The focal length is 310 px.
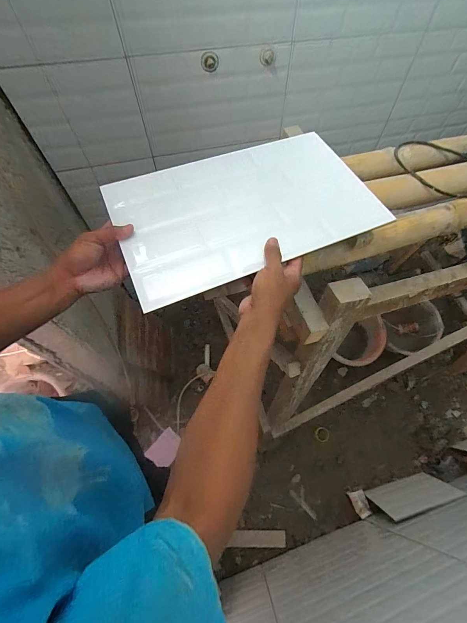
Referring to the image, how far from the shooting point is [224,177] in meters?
0.505

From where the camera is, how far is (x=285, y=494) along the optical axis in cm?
118.0

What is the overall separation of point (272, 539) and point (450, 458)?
738mm

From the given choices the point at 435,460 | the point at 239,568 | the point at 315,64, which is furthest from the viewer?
the point at 435,460

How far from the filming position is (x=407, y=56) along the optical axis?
85.6 centimetres

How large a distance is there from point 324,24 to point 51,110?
682mm

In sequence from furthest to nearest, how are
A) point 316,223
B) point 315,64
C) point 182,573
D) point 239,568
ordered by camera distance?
point 239,568, point 315,64, point 316,223, point 182,573

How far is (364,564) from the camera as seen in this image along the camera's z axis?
76.3cm

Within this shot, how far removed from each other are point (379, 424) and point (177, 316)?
3.178ft

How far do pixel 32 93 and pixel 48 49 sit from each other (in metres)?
0.094

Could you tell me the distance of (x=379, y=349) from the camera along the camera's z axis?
3.895 ft

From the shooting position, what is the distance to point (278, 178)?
19.59 inches

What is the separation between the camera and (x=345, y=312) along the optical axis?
1.595 ft

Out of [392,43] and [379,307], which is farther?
[392,43]

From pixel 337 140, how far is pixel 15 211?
955 mm

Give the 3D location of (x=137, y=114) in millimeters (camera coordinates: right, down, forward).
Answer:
(-240, -504, 800)

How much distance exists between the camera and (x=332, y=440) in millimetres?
1242

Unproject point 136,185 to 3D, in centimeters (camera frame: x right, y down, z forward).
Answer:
(-15.1, -20.3, 50.5)

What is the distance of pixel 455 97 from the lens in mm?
976

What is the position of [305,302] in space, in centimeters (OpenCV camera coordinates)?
(12.9, -1.7, 52.9)

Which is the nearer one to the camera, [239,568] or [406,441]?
[239,568]

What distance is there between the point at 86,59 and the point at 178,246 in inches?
22.01

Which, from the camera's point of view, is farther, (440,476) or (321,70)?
(440,476)
